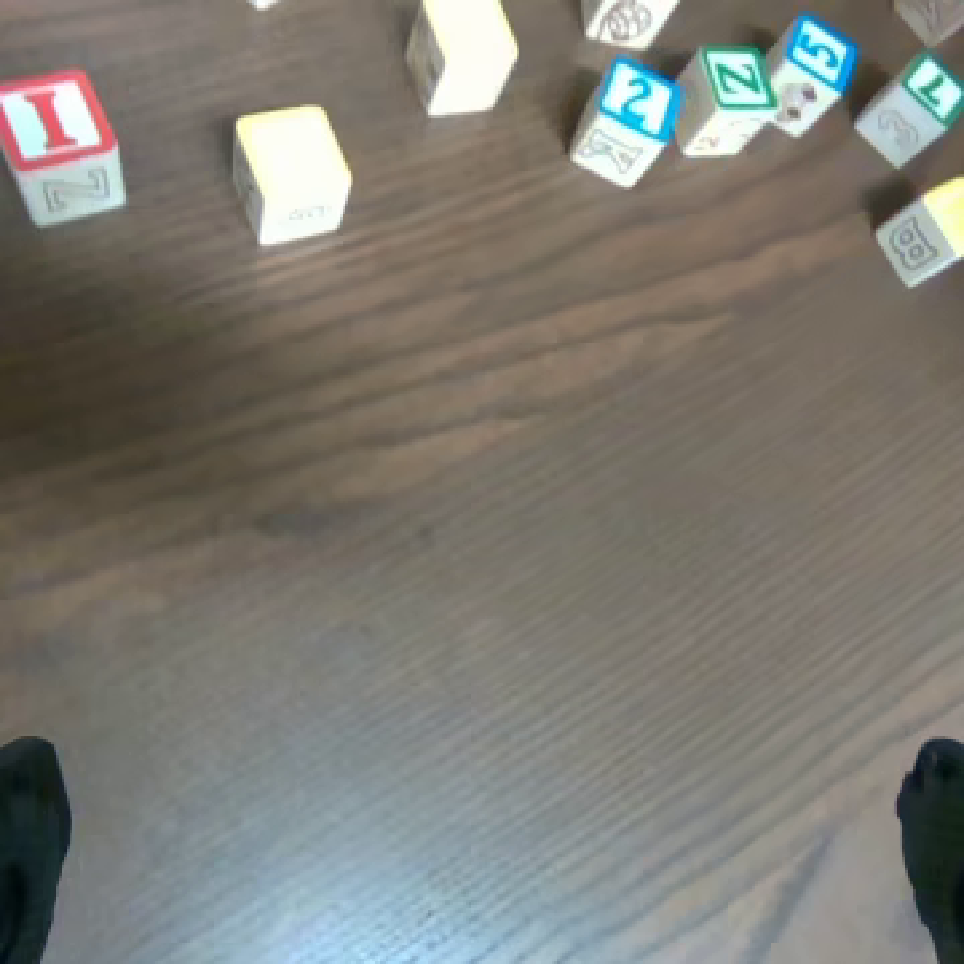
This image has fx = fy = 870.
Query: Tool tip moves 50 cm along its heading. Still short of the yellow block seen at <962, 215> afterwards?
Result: no
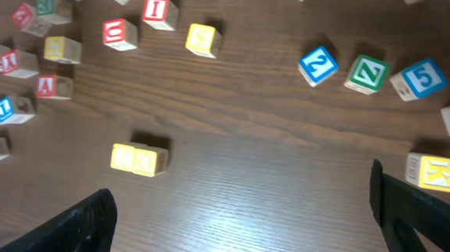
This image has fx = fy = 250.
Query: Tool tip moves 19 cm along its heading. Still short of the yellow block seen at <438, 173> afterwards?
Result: no
